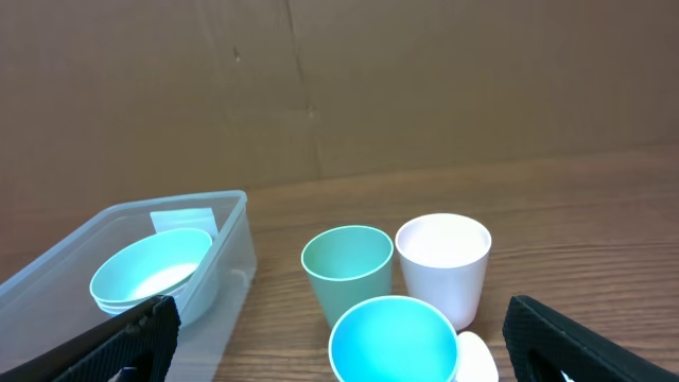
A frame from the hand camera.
the teal bowl located at [393, 345] lateral side relative to the gripper - Right
the teal cup located at [347, 254] lateral offset from the jaws - 9 millimeters to the right
Up/down (gripper camera) from the tool axis to the teal bowl located at [393, 345] - Down
